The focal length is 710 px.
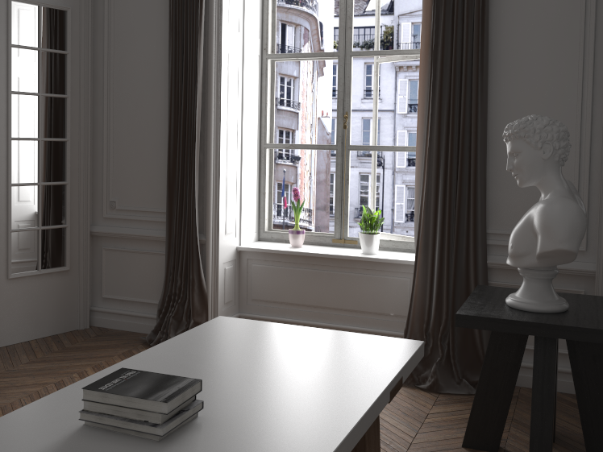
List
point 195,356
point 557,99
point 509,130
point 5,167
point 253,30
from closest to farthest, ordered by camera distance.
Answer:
1. point 195,356
2. point 509,130
3. point 557,99
4. point 5,167
5. point 253,30

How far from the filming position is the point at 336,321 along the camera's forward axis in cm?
544

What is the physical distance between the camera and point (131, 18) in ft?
17.8

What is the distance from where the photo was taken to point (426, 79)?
455cm

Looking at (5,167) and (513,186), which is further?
(5,167)

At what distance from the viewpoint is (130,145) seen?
5.54 meters

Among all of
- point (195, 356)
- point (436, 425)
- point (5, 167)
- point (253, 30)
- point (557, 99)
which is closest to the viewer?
point (195, 356)

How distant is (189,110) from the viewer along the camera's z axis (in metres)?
5.22

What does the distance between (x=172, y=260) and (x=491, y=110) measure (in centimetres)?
255

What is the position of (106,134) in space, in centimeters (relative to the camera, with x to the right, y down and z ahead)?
(-156, -73, 561)

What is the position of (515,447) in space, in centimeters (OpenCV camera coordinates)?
(108, 111, 370)

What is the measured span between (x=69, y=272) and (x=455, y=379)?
3013mm

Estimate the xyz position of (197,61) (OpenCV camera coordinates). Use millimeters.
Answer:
(-763, -1211, 5164)

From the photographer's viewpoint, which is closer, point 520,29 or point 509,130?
point 509,130

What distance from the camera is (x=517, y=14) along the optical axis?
4.41m

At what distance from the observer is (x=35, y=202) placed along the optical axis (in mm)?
5261

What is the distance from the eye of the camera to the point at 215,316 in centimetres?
540

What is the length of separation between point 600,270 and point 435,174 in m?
1.11

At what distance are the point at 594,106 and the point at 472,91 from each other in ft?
2.38

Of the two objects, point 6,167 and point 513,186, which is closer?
point 513,186

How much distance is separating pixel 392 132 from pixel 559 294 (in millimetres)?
4818

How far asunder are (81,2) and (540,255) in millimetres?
3981

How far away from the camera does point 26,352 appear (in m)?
5.05
